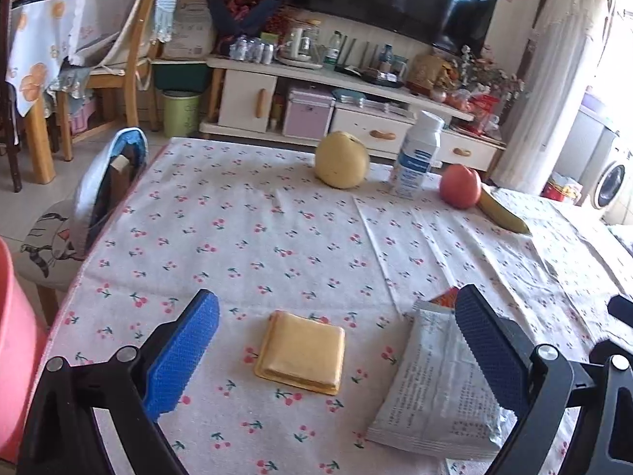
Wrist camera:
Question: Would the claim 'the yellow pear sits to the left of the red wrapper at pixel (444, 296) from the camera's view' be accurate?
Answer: yes

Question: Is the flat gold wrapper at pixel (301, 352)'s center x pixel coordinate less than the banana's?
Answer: yes

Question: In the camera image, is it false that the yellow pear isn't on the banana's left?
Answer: yes

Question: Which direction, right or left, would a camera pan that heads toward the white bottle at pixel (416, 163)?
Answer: right

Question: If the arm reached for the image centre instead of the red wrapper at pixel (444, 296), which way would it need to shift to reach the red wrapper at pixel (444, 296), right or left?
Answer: right

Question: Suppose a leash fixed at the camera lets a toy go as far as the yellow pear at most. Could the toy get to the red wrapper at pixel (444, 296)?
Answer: yes

